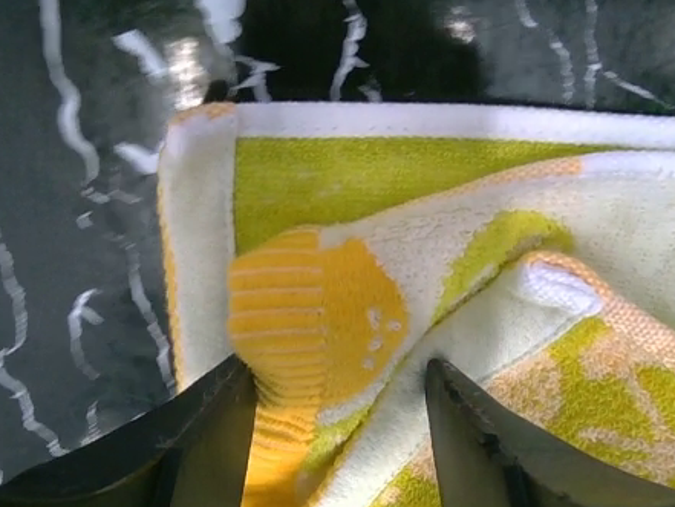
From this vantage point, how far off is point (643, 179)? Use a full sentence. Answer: Point (643, 179) is at a depth of 128 millimeters.
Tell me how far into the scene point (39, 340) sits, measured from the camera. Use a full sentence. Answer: From the lens, point (39, 340) is about 157 millimeters away.
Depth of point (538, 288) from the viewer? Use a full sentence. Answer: Point (538, 288) has a depth from the camera of 129 millimeters.
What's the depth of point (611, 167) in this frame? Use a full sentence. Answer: From where the picture was taken, point (611, 167) is about 127 millimeters away.
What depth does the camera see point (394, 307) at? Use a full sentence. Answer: Point (394, 307) sits 131 millimeters from the camera.
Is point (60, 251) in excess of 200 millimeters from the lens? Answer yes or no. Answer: No.
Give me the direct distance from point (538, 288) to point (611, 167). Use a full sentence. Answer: The distance separating point (538, 288) and point (611, 167) is roughly 30 millimeters.
